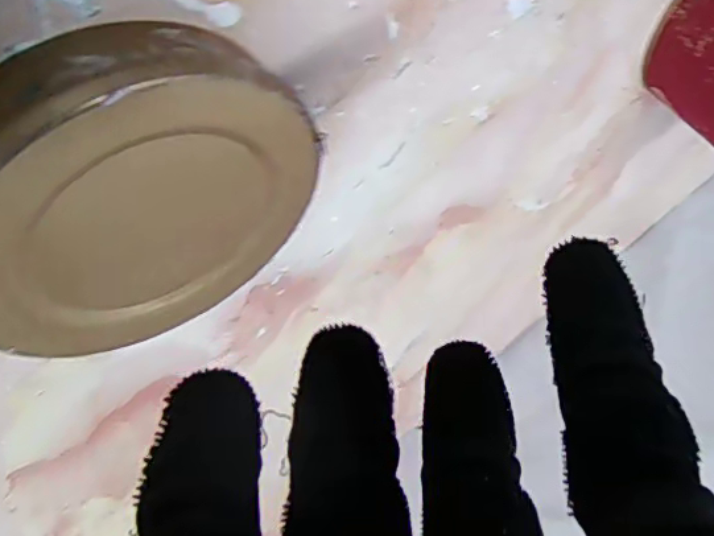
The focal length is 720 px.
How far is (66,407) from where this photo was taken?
0.813 feet

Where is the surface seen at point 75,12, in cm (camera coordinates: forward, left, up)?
(15.3, 5.5, 5.1)

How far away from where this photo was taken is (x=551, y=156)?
1.112 ft

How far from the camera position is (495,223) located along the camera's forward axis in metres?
0.35

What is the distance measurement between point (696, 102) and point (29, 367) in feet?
0.92

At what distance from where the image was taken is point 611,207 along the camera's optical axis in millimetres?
456

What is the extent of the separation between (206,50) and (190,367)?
0.465ft

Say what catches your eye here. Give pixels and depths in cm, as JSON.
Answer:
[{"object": "round gold metal lid", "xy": [112, 182], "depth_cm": 16.4}]

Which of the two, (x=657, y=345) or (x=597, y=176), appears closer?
(x=597, y=176)

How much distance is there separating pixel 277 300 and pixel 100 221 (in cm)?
11.7

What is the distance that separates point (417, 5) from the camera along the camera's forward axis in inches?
8.27

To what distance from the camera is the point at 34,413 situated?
241 millimetres

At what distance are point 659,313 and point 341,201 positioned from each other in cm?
36.5

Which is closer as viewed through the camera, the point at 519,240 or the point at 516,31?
the point at 516,31

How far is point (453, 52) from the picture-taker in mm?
237

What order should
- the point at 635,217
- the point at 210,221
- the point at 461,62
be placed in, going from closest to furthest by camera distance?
the point at 210,221 → the point at 461,62 → the point at 635,217

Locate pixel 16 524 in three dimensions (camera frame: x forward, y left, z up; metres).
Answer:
(0.280, 0.119, -0.092)

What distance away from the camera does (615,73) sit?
0.32 m
